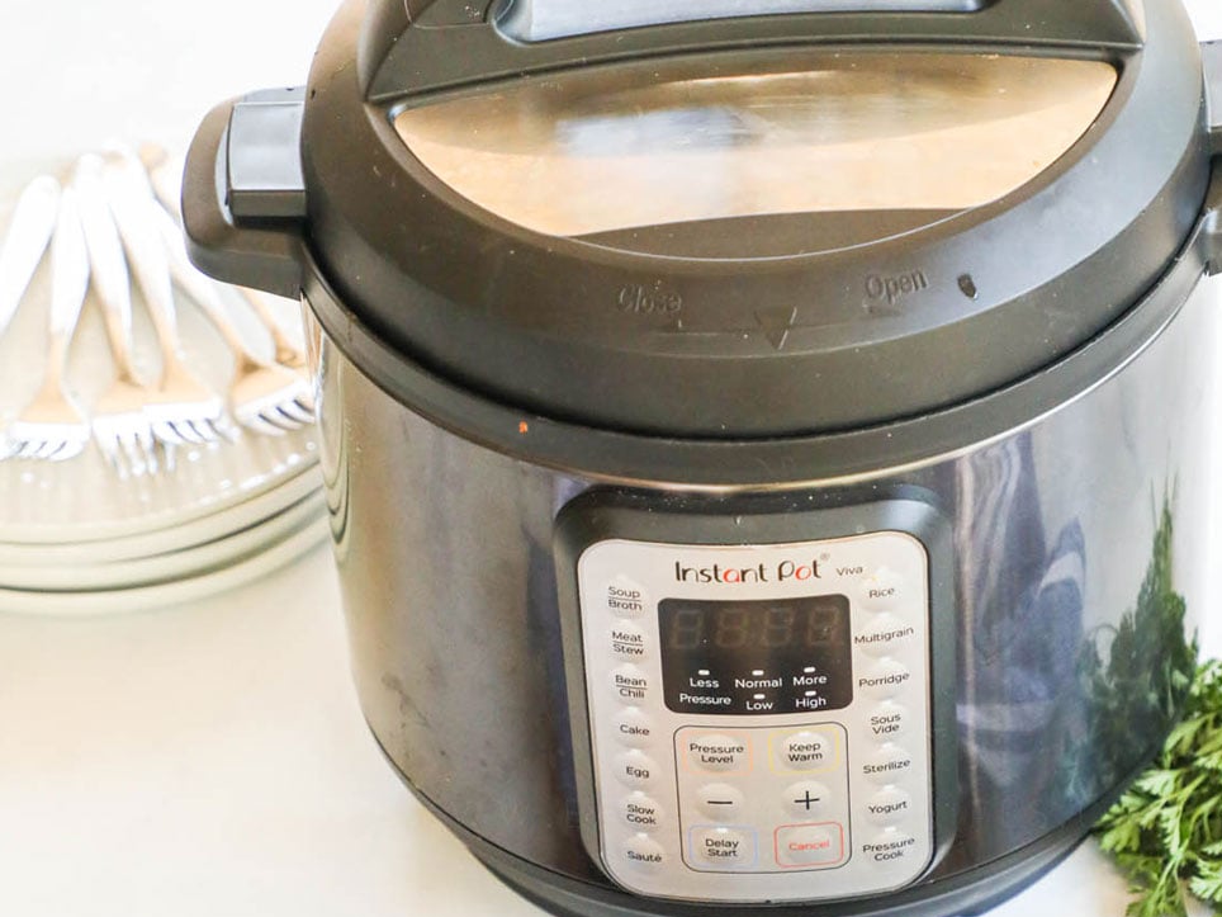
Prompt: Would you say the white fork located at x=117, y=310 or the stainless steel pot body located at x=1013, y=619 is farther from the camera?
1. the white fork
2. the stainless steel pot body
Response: 1

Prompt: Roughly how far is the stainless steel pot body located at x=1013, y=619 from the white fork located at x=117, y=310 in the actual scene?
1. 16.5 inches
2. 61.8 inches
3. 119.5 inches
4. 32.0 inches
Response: 1

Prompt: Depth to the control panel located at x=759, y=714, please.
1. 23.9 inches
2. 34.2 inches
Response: 2

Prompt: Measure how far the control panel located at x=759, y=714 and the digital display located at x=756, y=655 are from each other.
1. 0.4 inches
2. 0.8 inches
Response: 2

